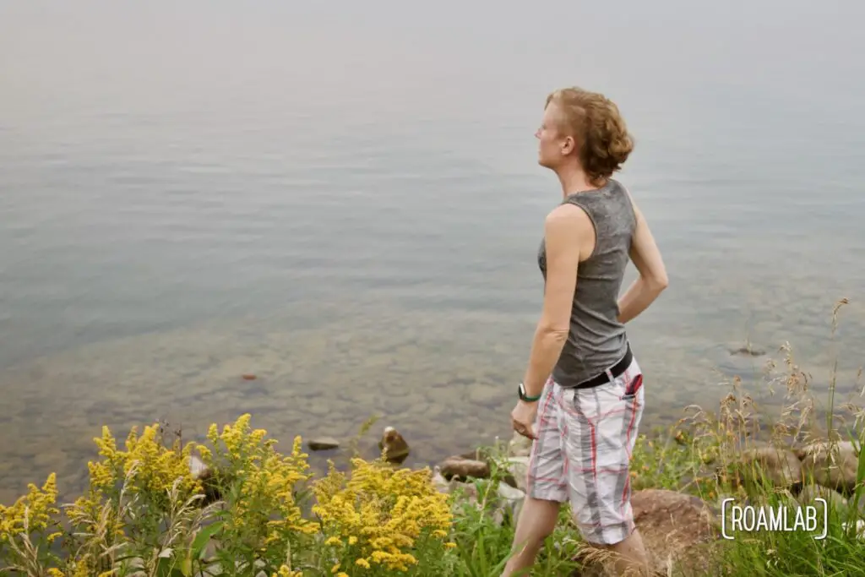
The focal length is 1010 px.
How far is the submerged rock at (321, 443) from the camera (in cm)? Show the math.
Edges: (307, 445), (339, 443)
Actual size ~ 26.5 cm
Size in pixels = sqrt((339 - 307)**2 + (445 - 443)**2) = 32 px
Depth = focal length * actual size / size in pixels = 1010 * 26.5 / 32 = 836.4 cm
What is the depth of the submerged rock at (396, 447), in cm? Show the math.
Edges: (393, 427), (393, 463)
Actual size ~ 29.7 cm
Size in pixels = 463 - 427 = 36 px
Depth = focal length * actual size / size in pixels = 1010 * 29.7 / 36 = 833.2 cm
